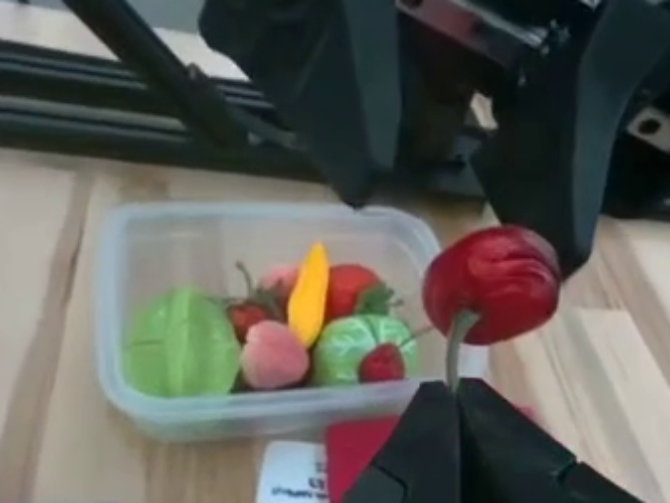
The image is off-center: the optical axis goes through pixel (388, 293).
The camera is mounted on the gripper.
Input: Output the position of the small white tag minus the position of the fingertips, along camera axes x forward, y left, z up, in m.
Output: (0.184, 0.055, -0.064)
